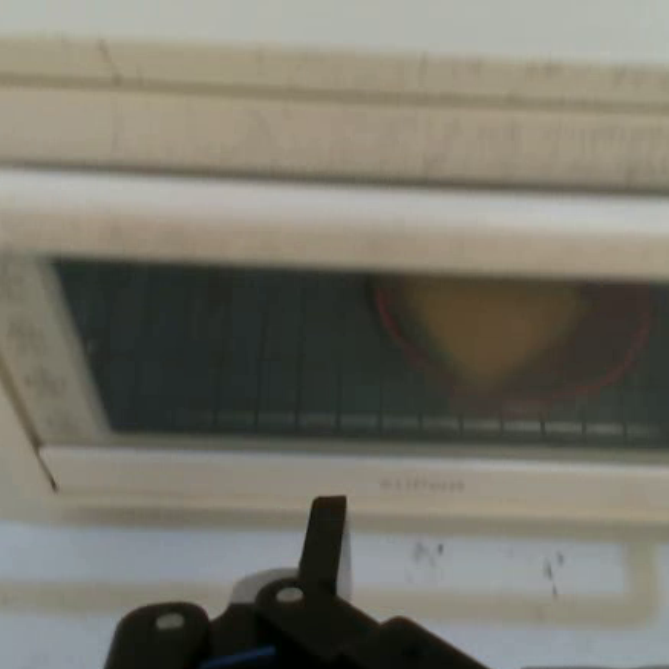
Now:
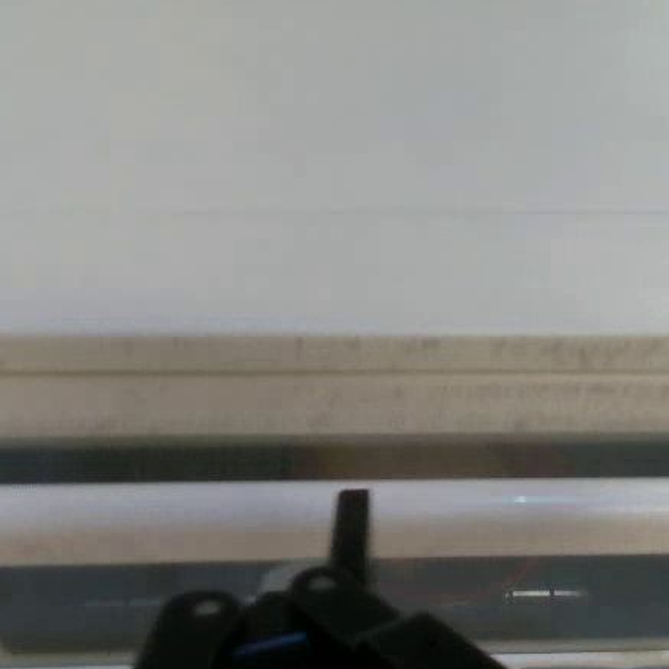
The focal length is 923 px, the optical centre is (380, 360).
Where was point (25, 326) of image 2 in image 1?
[165, 35]
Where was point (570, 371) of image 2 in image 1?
out of view
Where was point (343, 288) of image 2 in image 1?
[467, 18]
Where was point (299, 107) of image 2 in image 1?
out of view
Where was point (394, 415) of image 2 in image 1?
[507, 156]
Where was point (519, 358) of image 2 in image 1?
[638, 92]
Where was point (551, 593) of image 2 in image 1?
[632, 397]
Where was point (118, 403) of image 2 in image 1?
[245, 128]
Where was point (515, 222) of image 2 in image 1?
out of view
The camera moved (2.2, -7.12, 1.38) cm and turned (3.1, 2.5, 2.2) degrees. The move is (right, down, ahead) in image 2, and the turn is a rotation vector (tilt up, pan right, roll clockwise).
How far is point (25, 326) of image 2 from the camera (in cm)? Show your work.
Same point in image 1: (165, 35)
Lens distortion: small
Without the rotation = (165, 35) rotated by (-3.1, -2.5, -2.2) degrees = (115, 96)
Parallax in y = 96 - 326 = -230 px
Pixels from centre = 96 - 360 = -264 px
Depth = (focal length * move down - pixels from centre * move ahead) / parallax = (923 * (-7.12) - (-264) * 1.38) / (-230) = (-6571.76 - (-364.32)) / (-230) = -6207.44 / (-230) = 27.0 cm
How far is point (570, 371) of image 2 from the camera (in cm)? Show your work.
Same point in image 1: out of view, so can't triangulate
Estimated depth: about 29.3 cm
